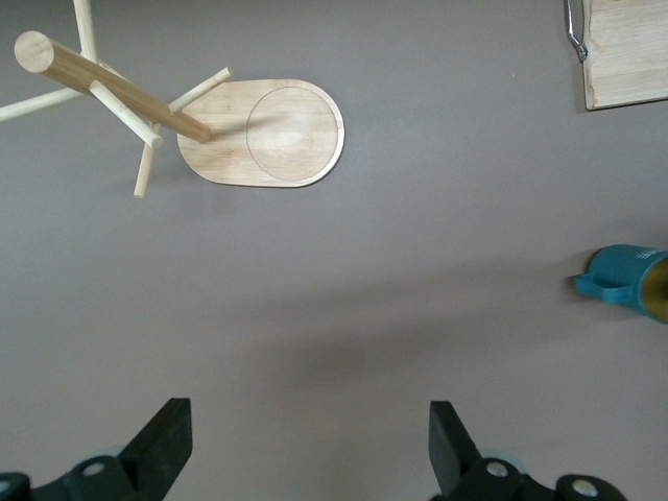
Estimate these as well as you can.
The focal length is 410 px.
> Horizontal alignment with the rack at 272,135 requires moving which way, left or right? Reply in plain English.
In this image, the rack at 272,135 sits on the gripper's left.
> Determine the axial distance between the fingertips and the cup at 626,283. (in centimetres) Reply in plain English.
The approach depth from the fingertips to the cup at 626,283 is about 28.8 cm.
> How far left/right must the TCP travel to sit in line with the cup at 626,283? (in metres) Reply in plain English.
Taken left-right from the claw, the cup at 626,283 is located 0.335 m right.
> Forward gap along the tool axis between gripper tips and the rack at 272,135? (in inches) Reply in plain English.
The forward offset of the rack at 272,135 from the gripper's fingertips along the approach axis is 14.8 in.
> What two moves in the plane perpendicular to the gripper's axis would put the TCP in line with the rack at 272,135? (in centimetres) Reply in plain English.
The in-plane displacement from the gripper axis to the rack at 272,135 amounts to 7.4 cm left and 18.5 cm up.
